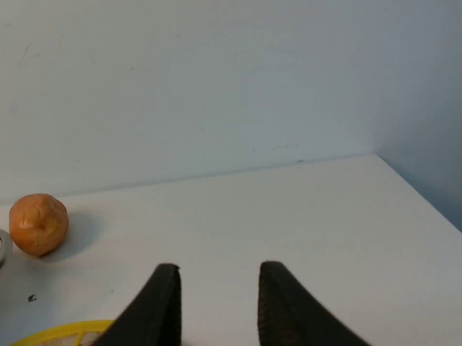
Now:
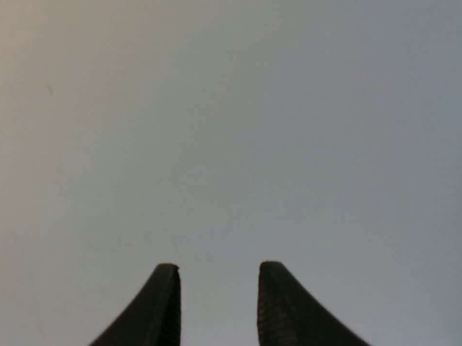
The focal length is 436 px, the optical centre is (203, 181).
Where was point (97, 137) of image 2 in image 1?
out of view
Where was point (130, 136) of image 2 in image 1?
out of view
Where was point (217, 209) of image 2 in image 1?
[145, 19]
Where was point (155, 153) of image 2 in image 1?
out of view
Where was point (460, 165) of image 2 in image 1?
out of view
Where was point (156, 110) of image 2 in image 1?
out of view
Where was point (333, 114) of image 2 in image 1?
out of view
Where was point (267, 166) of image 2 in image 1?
out of view
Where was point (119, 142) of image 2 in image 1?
out of view
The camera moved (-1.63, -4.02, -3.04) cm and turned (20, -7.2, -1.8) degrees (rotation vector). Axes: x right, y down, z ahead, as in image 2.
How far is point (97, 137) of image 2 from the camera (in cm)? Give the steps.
Match in image 1: out of view, so can't triangulate
Estimated depth ≈ 55.5 cm
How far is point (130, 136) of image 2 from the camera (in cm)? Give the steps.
Match in image 1: out of view, so can't triangulate
Estimated depth ≈ 55.3 cm
